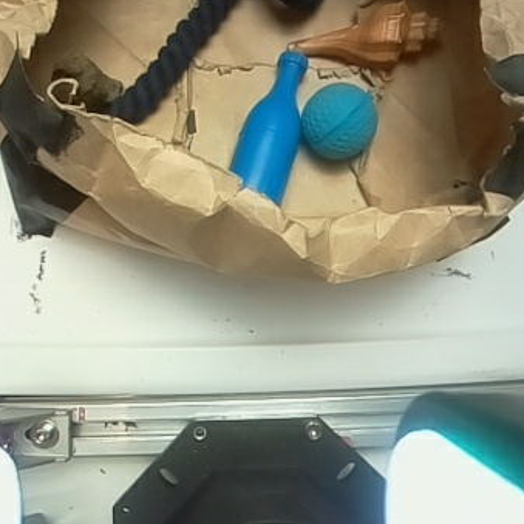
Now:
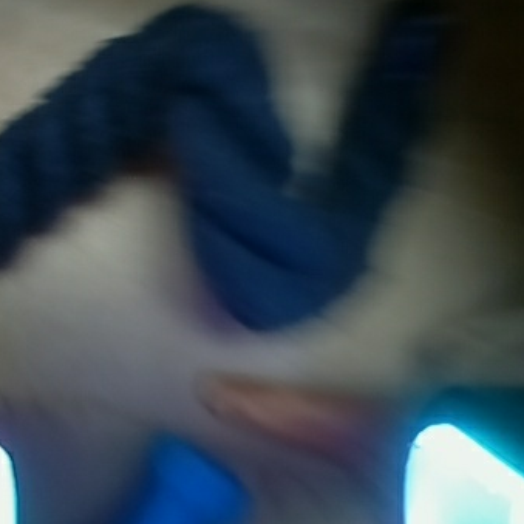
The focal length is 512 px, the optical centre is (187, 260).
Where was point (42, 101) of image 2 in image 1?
out of view
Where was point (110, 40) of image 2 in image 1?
out of view
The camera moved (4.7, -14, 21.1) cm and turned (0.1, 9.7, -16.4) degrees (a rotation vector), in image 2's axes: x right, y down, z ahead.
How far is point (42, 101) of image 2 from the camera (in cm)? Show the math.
Match in image 1: out of view, so can't triangulate
Depth by eye ≈ 10.3 cm
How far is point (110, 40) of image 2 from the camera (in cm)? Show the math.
Match in image 1: out of view, so can't triangulate
Depth by eye ≈ 10.6 cm
